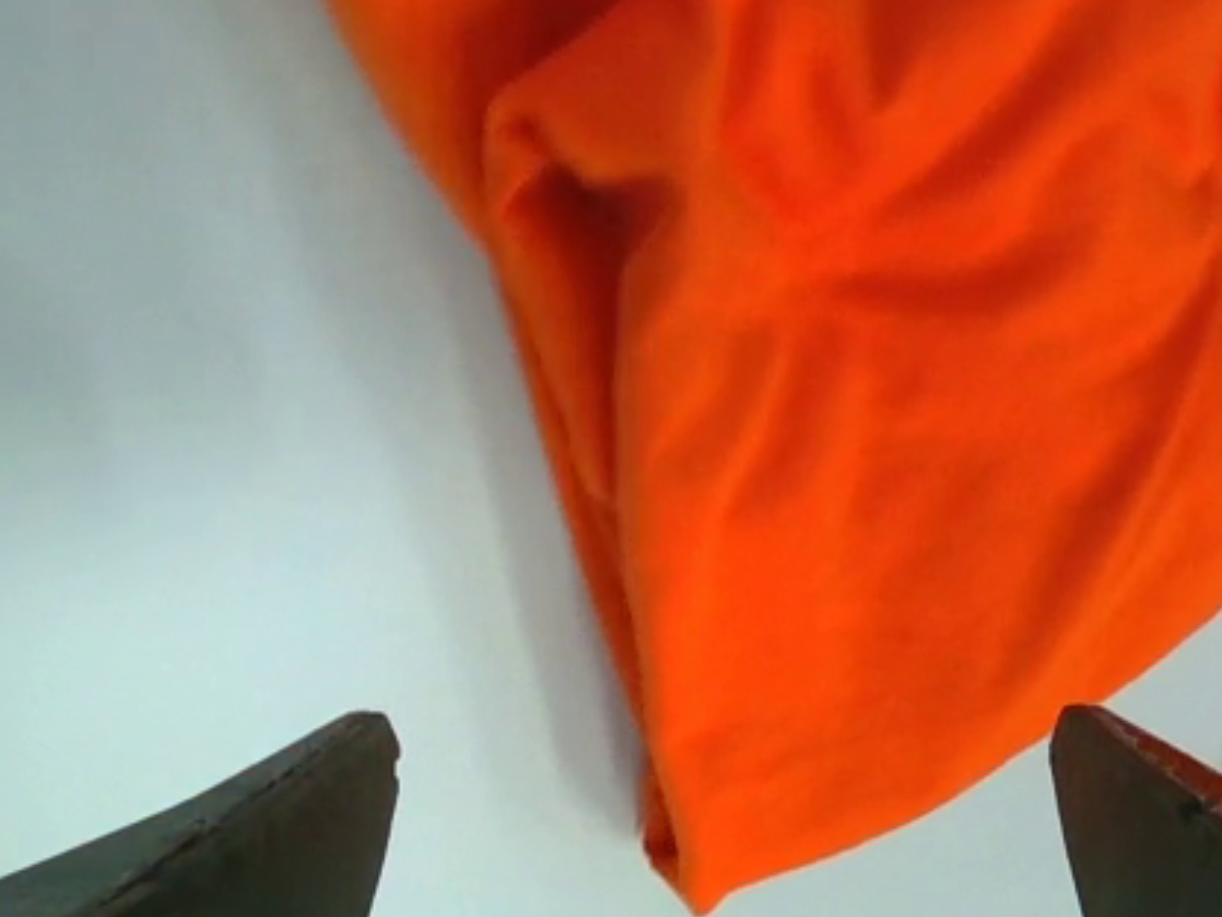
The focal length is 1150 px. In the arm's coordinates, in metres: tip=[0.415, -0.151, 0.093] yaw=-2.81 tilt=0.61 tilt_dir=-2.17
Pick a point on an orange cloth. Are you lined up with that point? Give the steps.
Orange cloth: pixel (967, 242)
Where the gripper would land, going straight down: (509, 489)
Offset right in the image ≈ 0.080 m
Offset up in the image ≈ 0.041 m
Image right, in the arm's axes = (cos(yaw), sin(yaw)) = (cos(-2.81), sin(-2.81)) = (-0.946, -0.326)
Image up, in the arm's axes = (-sin(yaw), cos(yaw)) = (0.326, -0.946)
Move = offset right * image right + offset up * image up = 0.080 * (-0.946, -0.326) + 0.041 * (0.326, -0.946) = (-0.062, -0.065) m
Target = tip + move = (0.415, -0.151) + (-0.062, -0.065) = (0.353, -0.216) m
Distance to move = sqrt((-0.062)^2 + (-0.065)^2) = 0.090 m
Lined up (within 0.02 m)? 0.090 >= 0.02, so no
